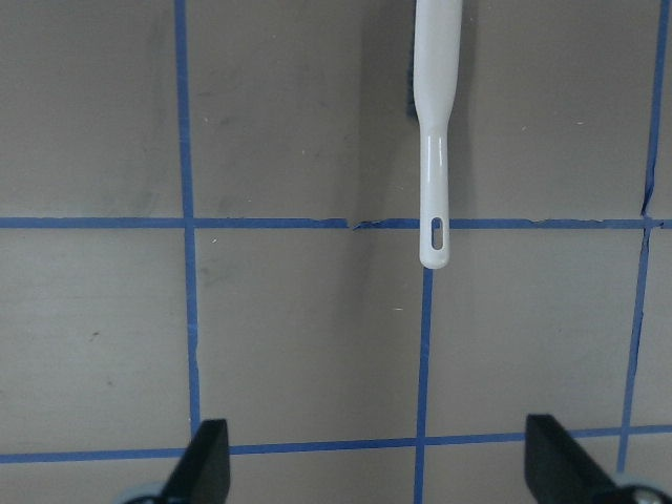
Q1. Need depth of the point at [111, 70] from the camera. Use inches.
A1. Roughly 17.3 inches.

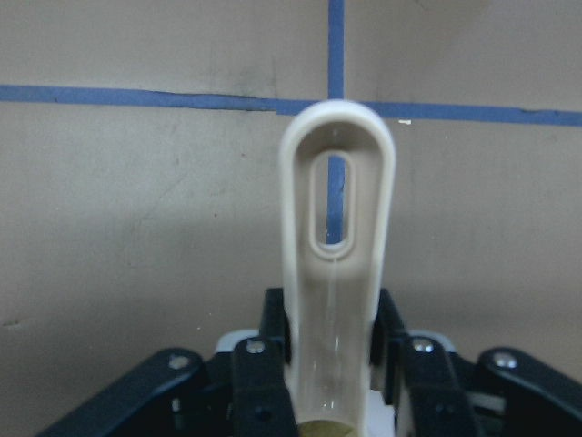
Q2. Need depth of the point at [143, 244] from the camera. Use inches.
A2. Roughly 10.1 inches.

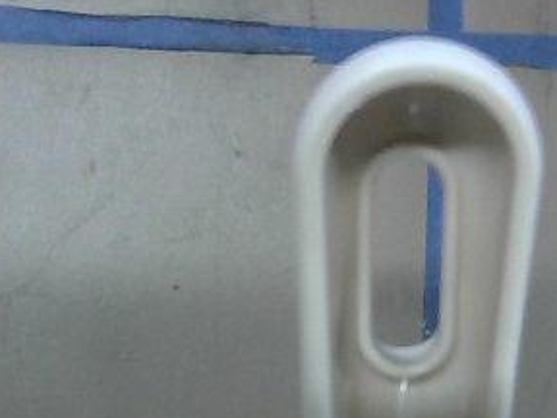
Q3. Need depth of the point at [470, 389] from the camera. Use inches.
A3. Roughly 5.7 inches.

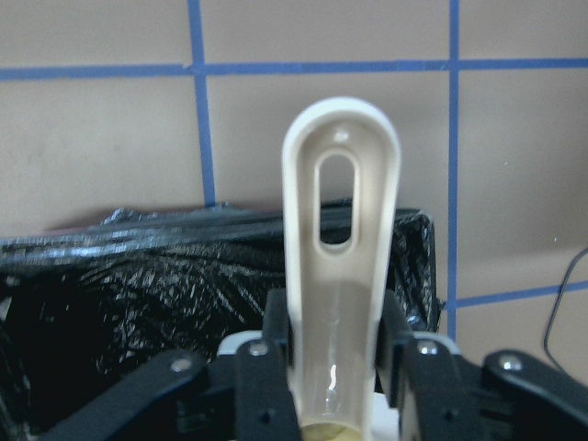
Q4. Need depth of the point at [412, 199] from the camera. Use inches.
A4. Roughly 16.6 inches.

